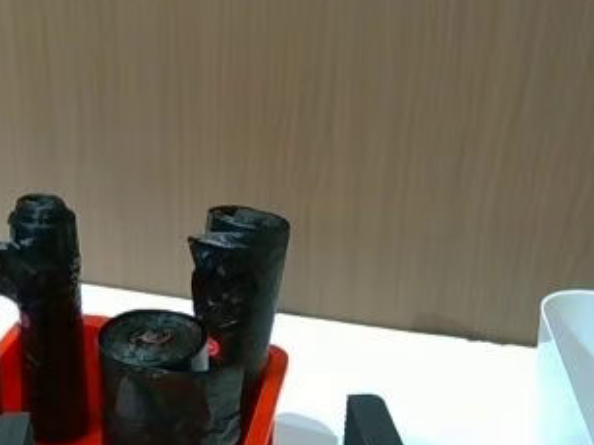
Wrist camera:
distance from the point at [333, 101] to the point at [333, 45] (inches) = 1.7
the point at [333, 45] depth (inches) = 22.2
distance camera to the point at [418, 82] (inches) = 22.2
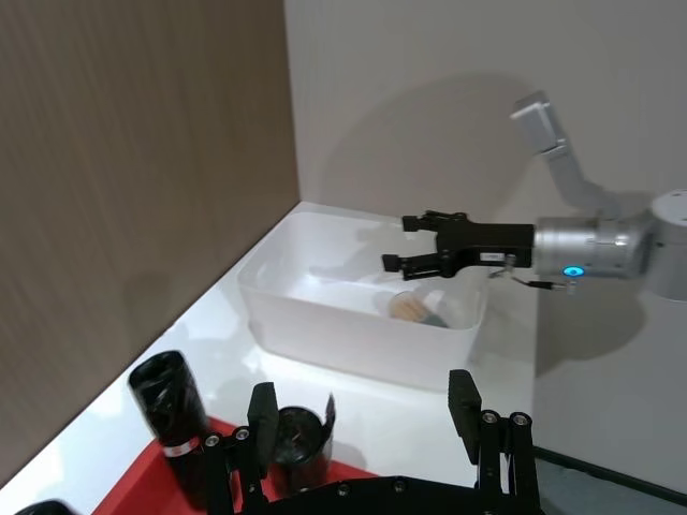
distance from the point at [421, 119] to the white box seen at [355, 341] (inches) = 17.3
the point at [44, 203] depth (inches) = 16.4
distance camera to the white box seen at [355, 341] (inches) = 19.4
